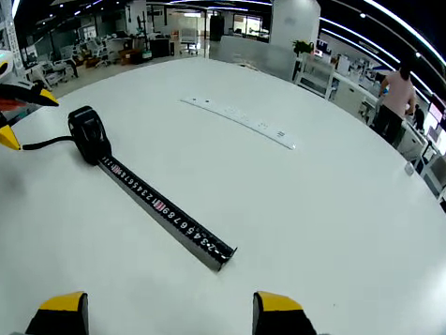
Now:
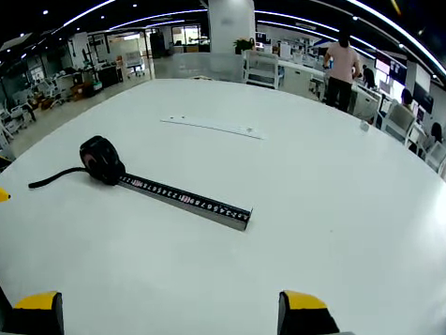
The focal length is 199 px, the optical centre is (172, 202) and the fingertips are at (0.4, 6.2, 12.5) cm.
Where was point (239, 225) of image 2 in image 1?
[212, 263]
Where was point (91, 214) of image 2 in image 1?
[60, 194]
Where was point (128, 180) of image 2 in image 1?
[109, 164]
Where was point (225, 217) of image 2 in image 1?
[197, 246]
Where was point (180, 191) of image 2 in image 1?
[156, 194]
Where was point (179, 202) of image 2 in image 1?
[151, 207]
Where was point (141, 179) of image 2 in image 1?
[121, 166]
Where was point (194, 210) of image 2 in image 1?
[164, 224]
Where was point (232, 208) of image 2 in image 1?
[212, 238]
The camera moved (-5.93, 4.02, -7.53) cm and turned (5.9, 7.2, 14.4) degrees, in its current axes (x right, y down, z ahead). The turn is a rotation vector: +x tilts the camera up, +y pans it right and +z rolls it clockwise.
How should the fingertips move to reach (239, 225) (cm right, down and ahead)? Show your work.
Match in image 1: (212, 263)
Lens distortion: small
With the camera's turn undone = (212, 263) rotated by (-5.9, -7.2, -14.4) degrees = (204, 275)
Disparity in y = 275 - 225 = 50 px
Pixels from centre = 275 - 202 = 73 px
Depth = (focal length * move down - pixels from centre * move ahead) / disparity = (199 * 4.02 - 73 * (-7.53)) / 50 = (799.98 - (-549.69)) / 50 = 1349.67 / 50 = 27.0 cm
Right of the camera ~ 9.5 cm
Down from the camera ~ 3.3 cm
Offset = (right, down, depth) - fingertips = (9.5, 3.3, 27.0) - (0.4, 6.2, 12.5) = (9.1, -2.9, 14.5) cm
Would closing now pinch that exact spot? no
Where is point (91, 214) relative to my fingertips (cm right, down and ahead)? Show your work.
Match in image 1: (60, 194)
Lens distortion: too large to triangulate
Depth ~ 31.8 cm
Right of the camera ~ -13.8 cm
Down from the camera ~ 2.1 cm
Offset = (right, down, depth) - fingertips = (-13.8, 2.1, 31.8) - (0.4, 6.2, 12.5) = (-14.2, -4.1, 19.3) cm
Would closing now pinch that exact spot? no
